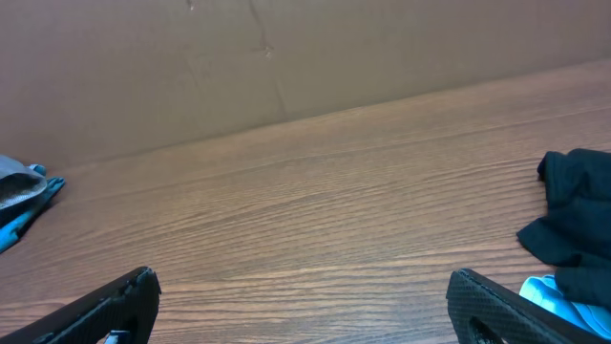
estimated depth of point (219, 151):
59.5 cm.
point (165, 302) or point (498, 36) nearer camera:
Point (165, 302).
point (121, 197) observed depth:
53.2 cm.
point (168, 105) vs point (41, 314) closest:
Point (41, 314).
estimated 3D distance, point (165, 302) to point (41, 314):
15.5 cm.
